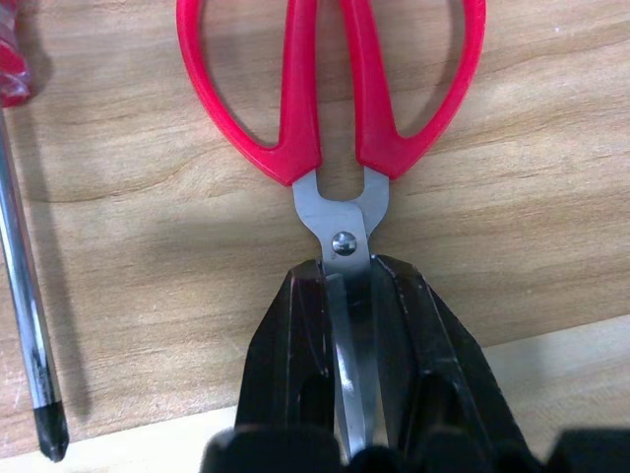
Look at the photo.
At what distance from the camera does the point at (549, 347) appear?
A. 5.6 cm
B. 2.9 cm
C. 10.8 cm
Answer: C
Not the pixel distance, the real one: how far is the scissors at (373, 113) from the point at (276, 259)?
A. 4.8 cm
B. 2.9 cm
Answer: A
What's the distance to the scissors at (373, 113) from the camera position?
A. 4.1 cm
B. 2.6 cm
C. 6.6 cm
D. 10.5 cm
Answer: D
